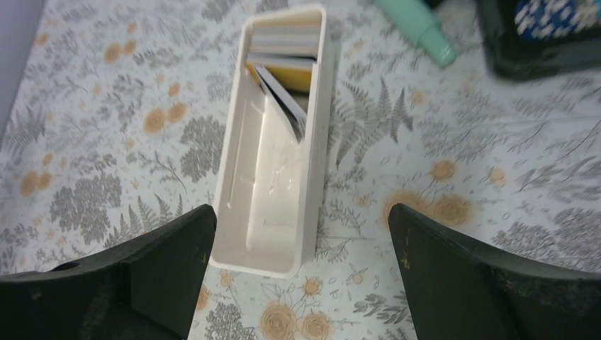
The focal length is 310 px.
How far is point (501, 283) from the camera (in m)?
0.066
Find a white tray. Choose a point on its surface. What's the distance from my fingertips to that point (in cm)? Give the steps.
Where the fingertips would meet: pixel (301, 211), depth ≈ 14.9 cm
White tray: pixel (272, 168), depth ≈ 35.3 cm
Forward = object depth - fingertip depth = 35.3 - 14.9 = 20.4 cm
Right of the fingertips ≈ -3.5 cm
Down from the fingertips ≈ -2.4 cm
Straight-line distance = sqrt(forward^2 + right^2 + down^2) = sqrt(20.4^2 + (-3.5)^2 + (-2.4)^2) = 20.8 cm
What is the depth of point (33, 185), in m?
0.513
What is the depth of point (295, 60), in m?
0.308
